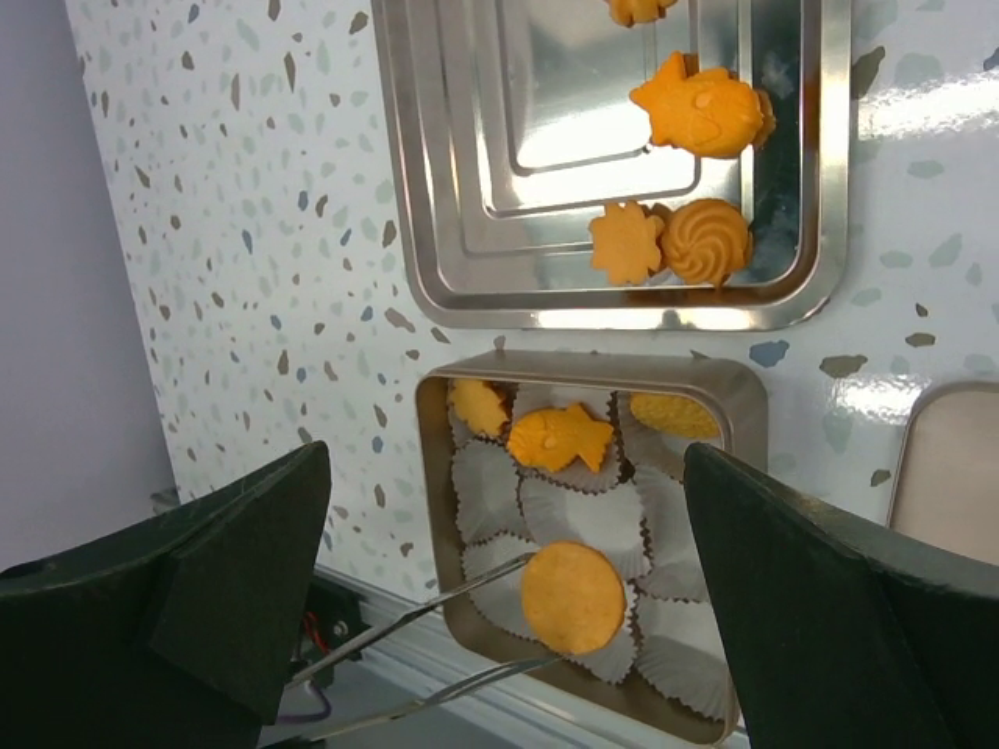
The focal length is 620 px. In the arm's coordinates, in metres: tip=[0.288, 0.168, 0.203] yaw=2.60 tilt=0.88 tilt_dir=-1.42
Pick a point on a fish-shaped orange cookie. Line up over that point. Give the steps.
Fish-shaped orange cookie: pixel (550, 437)
Going straight down, the gripper lands at: (748, 347)
Gap right in the image ≈ -0.097 m
Gap up in the image ≈ -0.060 m
Image right, in the arm's axes = (cos(yaw), sin(yaw)) = (cos(2.60), sin(2.60)) = (-0.857, 0.516)
Image up, in the arm's axes = (-sin(yaw), cos(yaw)) = (-0.516, -0.857)
Move = gap right × image right + gap up × image up = -0.097 × (-0.857, 0.516) + (-0.060) × (-0.516, -0.857) = (0.114, 0.001) m
New position = tip + move = (0.288, 0.168) + (0.114, 0.001) = (0.402, 0.169) m
Length of the move = √(0.114² + 0.001²) = 0.114 m
Lined up to begin with (within 0.02 m)? 0.114 ≥ 0.02, so no
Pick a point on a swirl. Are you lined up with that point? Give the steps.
Swirl: pixel (709, 242)
Going straight down, the gripper lands at: (748, 347)
Gap right in the image ≈ -0.017 m
Gap up in the image ≈ 0.049 m
Image right, in the arm's axes = (cos(yaw), sin(yaw)) = (cos(2.60), sin(2.60)) = (-0.857, 0.516)
Image up, in the arm's axes = (-sin(yaw), cos(yaw)) = (-0.516, -0.857)
Move = gap right × image right + gap up × image up = -0.017 × (-0.857, 0.516) + 0.049 × (-0.516, -0.857) = (-0.011, -0.051) m
New position = tip + move = (0.288, 0.168) + (-0.011, -0.051) = (0.277, 0.117) m
Length of the move = √((-0.011)² + (-0.051)²) = 0.052 m
Lined up (within 0.02 m)? 0.052 ≥ 0.02, so no
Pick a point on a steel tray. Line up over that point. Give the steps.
Steel tray: pixel (519, 131)
Going straight down, the gripper lands at: (748, 347)
Gap right in the image ≈ -0.133 m
Gap up in the image ≈ 0.108 m
Image right, in the arm's axes = (cos(yaw), sin(yaw)) = (cos(2.60), sin(2.60)) = (-0.857, 0.516)
Image up, in the arm's axes = (-sin(yaw), cos(yaw)) = (-0.516, -0.857)
Move = gap right × image right + gap up × image up = -0.133 × (-0.857, 0.516) + 0.108 × (-0.516, -0.857) = (0.058, -0.161) m
New position = tip + move = (0.288, 0.168) + (0.058, -0.161) = (0.346, 0.007) m
Length of the move = √(0.058² + (-0.161)²) = 0.171 m
Lined up to begin with (within 0.02 m)? 0.171 ≥ 0.02, so no
